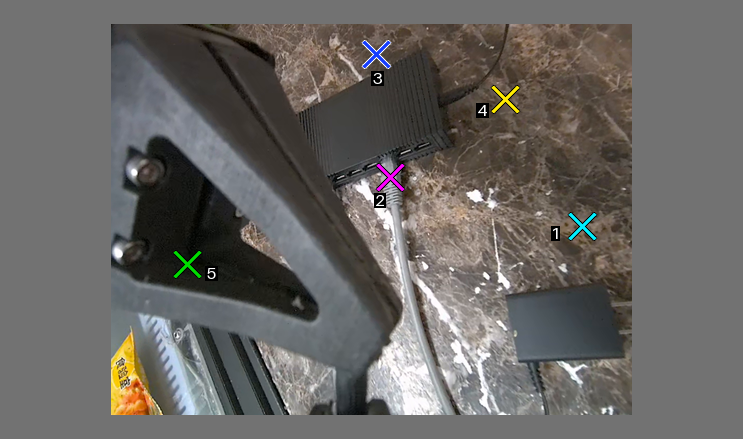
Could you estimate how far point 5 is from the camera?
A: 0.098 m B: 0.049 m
A
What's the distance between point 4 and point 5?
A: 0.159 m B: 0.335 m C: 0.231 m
C
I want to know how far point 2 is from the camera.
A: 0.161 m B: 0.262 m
B
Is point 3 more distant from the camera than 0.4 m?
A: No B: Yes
A
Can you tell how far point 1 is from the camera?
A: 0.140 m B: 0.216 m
B
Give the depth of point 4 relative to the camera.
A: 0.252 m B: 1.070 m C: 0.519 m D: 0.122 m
A
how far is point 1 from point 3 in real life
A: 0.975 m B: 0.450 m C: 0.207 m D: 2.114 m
C
